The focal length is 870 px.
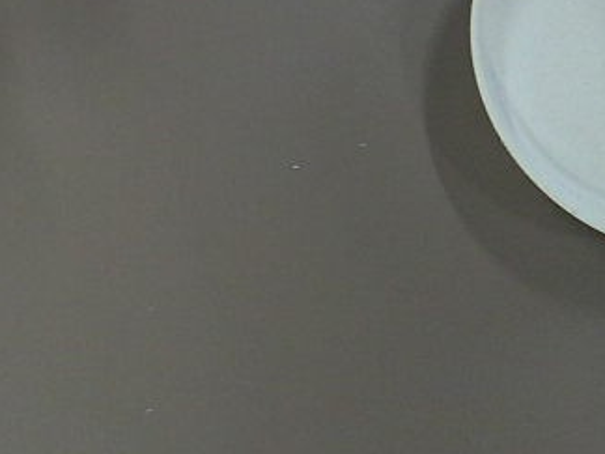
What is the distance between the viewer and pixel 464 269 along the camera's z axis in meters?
0.434

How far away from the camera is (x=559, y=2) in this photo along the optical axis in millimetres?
451

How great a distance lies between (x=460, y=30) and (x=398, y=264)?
123mm

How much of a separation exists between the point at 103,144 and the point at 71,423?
130mm

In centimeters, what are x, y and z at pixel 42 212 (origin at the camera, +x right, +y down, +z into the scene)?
(-12.2, -0.7, 39.9)

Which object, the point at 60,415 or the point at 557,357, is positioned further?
the point at 557,357

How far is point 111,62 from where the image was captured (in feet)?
1.349

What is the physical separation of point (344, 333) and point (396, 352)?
26mm

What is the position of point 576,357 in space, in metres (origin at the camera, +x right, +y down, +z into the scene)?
(0.130, 0.062, 0.440)

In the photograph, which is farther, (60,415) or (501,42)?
(501,42)

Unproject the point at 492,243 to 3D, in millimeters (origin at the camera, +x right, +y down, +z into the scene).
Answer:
(91, 8, 437)

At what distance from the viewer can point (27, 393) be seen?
392mm

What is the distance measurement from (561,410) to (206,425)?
0.554ft

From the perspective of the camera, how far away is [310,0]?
0.432 m

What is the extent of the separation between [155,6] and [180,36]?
19mm

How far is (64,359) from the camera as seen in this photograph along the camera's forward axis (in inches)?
15.59

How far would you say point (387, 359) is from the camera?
42.3 centimetres

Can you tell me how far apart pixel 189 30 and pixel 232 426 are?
190mm

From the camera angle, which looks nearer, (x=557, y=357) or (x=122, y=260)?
(x=122, y=260)

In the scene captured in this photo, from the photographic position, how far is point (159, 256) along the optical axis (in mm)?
408

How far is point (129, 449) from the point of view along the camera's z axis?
39.8 cm
